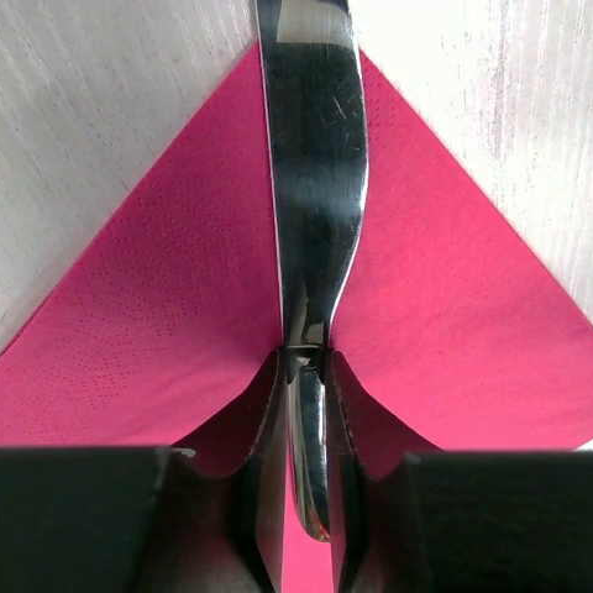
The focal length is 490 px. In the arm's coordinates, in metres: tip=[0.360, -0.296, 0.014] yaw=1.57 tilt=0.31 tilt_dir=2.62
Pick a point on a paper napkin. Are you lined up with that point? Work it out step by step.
Paper napkin: pixel (151, 308)
Going straight down, the gripper lands at: (307, 359)
Gap right in the picture ≈ -0.043 m
Gap up in the picture ≈ 0.023 m
Picture right, in the arm's axes = (cos(yaw), sin(yaw)) = (cos(1.57), sin(1.57)) = (0.001, 1.000)
Picture up, in the arm's axes = (-sin(yaw), cos(yaw)) = (-1.000, 0.001)
Move = gap right * picture right + gap up * picture up = -0.043 * (0.001, 1.000) + 0.023 * (-1.000, 0.001) = (-0.023, -0.043) m
New position = tip + move = (0.360, -0.296) + (-0.023, -0.043) = (0.337, -0.339) m
Length of the move = sqrt((-0.023)^2 + (-0.043)^2) = 0.049 m
Lined up (within 0.02 m)? 0.049 >= 0.02, so no
